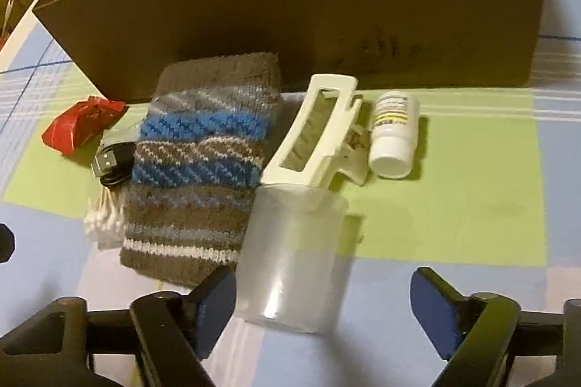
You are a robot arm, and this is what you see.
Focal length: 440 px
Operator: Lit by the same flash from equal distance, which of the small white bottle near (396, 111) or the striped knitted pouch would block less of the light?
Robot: the small white bottle
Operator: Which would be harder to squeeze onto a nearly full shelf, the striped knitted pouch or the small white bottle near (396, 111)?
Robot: the striped knitted pouch
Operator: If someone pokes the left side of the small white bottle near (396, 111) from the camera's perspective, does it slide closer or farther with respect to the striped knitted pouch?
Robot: farther
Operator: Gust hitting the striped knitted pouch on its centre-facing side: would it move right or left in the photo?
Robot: left
